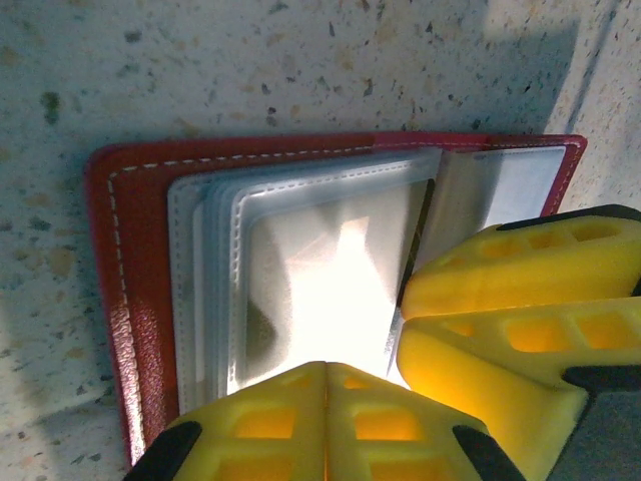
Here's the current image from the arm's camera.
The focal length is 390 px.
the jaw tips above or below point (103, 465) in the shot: above
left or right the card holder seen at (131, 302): left
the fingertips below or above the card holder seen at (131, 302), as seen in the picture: below
